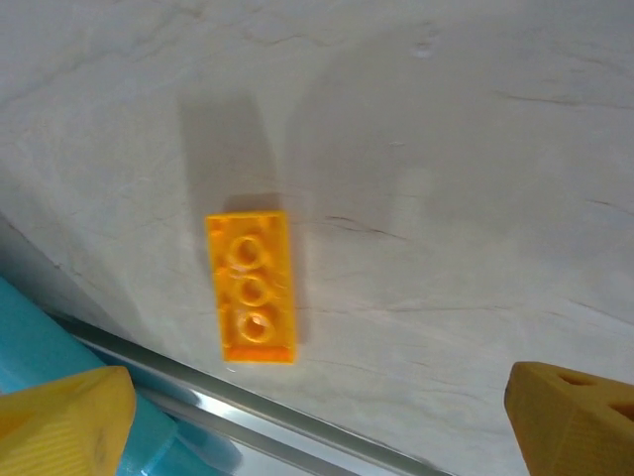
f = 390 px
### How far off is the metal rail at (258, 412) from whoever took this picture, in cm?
Around 18.3 centimetres.

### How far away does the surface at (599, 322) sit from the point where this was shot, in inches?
Depth: 5.9 inches.

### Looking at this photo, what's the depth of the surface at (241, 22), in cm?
Depth: 15.0 centimetres.

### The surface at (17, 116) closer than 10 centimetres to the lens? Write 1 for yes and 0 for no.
0

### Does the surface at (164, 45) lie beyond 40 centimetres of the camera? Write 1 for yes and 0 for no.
0

